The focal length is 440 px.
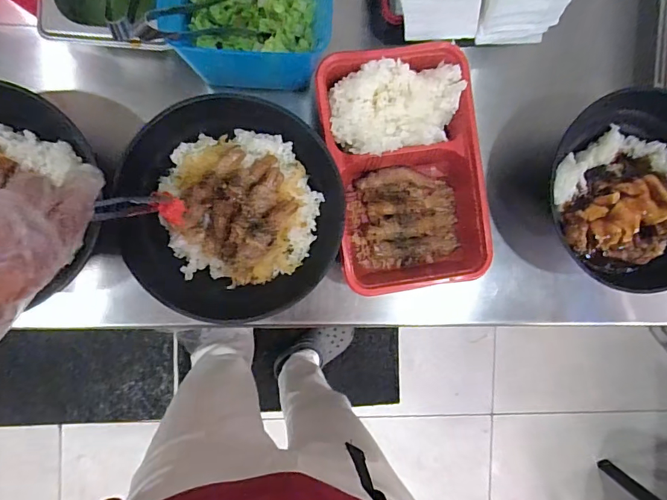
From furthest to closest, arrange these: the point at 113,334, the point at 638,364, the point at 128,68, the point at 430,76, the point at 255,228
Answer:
the point at 638,364 > the point at 113,334 > the point at 128,68 > the point at 430,76 > the point at 255,228

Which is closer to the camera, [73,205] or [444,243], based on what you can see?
[73,205]

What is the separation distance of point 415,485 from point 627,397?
781mm

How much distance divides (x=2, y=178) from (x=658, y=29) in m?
0.63

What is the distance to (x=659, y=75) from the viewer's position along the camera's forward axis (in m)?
0.45

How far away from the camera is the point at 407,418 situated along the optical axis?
4.122 feet

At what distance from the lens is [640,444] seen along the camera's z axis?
1.34 meters

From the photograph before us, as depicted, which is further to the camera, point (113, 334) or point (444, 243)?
point (113, 334)

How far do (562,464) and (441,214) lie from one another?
49.73 inches

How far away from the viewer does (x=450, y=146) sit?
1.340 ft

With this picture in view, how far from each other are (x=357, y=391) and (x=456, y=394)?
0.958 ft

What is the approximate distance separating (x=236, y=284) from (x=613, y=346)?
1.47m

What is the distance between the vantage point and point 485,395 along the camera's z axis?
1.30 meters

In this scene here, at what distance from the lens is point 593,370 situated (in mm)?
1461

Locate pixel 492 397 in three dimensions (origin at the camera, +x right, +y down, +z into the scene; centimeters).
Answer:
(47.2, 44.0, 130.1)

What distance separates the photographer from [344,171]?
0.40m

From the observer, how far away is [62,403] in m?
1.15

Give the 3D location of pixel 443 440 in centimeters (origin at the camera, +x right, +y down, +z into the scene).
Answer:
(31.7, 54.8, 126.3)

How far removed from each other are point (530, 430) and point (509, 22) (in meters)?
1.25

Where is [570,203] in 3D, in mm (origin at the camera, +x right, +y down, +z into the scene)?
(226, -44, 417)

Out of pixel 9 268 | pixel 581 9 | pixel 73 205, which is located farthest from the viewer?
pixel 581 9

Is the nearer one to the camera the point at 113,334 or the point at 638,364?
the point at 113,334

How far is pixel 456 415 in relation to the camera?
1.28 meters
